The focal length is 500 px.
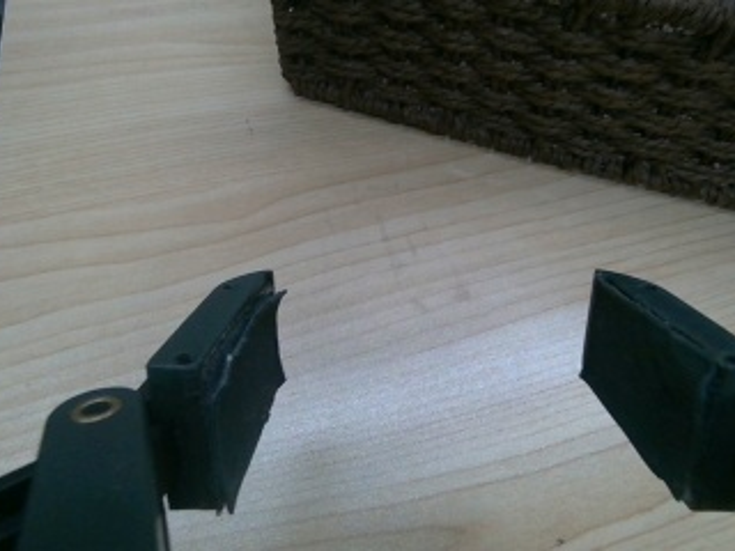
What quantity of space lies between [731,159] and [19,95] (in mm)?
295

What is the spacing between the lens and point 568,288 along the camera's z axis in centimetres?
18.0

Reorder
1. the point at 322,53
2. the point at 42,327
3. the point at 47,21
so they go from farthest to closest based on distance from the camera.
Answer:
1. the point at 47,21
2. the point at 322,53
3. the point at 42,327

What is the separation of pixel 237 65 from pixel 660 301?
0.214 m

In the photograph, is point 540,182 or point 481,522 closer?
point 481,522

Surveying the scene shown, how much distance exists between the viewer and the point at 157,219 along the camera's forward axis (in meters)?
0.191

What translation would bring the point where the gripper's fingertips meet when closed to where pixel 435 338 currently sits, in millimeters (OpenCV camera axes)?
(11, 14, 56)

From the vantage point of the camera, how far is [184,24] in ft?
0.820

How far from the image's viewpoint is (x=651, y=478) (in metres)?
0.149

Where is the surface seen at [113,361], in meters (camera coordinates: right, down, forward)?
(-0.082, 0.028, 0.163)

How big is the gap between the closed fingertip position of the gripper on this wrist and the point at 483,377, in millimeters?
62

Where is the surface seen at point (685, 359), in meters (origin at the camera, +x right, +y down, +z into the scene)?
(0.047, 0.012, 0.072)

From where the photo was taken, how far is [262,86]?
229 mm

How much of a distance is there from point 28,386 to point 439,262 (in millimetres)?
141

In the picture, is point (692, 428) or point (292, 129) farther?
point (292, 129)

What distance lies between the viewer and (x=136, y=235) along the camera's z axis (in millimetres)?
187

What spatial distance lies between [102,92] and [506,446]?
222 millimetres

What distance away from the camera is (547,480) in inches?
5.82

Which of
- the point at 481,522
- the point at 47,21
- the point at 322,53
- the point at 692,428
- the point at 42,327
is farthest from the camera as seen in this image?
the point at 47,21

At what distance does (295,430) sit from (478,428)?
5.7 centimetres

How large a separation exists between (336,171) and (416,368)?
0.088 meters

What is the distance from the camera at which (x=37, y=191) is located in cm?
19.6

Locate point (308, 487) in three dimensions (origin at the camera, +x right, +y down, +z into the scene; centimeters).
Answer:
(-1.7, 6.2, 14.6)

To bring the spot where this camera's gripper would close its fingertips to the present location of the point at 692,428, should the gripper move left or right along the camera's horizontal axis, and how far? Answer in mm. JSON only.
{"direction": "right", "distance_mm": 35}

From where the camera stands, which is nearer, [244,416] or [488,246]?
[244,416]

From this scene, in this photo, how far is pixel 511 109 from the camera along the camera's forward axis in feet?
0.637

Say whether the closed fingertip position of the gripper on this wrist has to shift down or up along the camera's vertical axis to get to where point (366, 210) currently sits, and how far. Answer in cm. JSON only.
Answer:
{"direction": "up", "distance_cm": 3.3}
